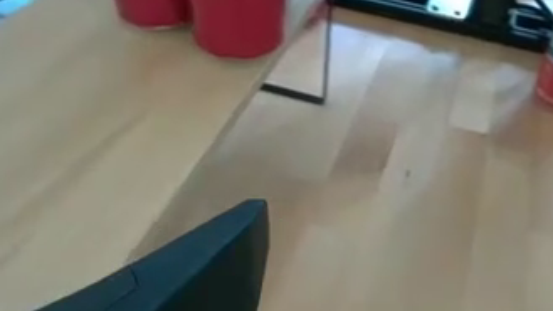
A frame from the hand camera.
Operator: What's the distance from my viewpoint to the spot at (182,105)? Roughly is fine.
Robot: 36 cm.
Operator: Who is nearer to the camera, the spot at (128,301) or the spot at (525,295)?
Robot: The spot at (128,301).
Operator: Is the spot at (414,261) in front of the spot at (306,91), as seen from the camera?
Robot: Yes.
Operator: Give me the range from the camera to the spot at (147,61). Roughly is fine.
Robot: 39 cm.
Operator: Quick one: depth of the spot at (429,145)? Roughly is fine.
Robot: 53 cm.
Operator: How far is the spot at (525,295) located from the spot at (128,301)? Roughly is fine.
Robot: 41 cm.
